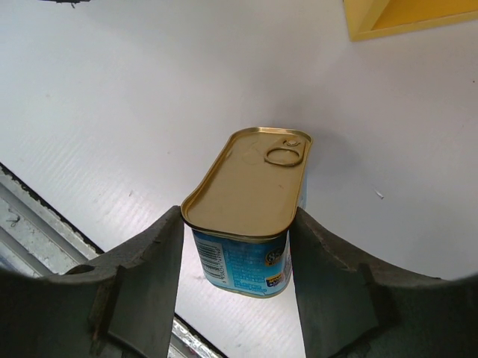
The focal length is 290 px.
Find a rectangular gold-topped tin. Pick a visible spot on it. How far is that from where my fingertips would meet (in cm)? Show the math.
Where the fingertips would meet: pixel (237, 211), depth ~ 14.9 cm
Rectangular gold-topped tin: pixel (244, 201), depth ~ 14.3 cm
Ahead = object depth - fingertip depth = 14.3 - 14.9 = -0.6 cm
Right of the fingertips ~ 0.3 cm
Down from the fingertips ~ -0.6 cm
Straight-line distance = sqrt(ahead**2 + right**2 + down**2) = sqrt((-0.6)**2 + 0.3**2 + (-0.6)**2) = 0.9 cm
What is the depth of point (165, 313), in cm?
10.5
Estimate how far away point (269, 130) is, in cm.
19.0
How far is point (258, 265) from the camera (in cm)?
13.2
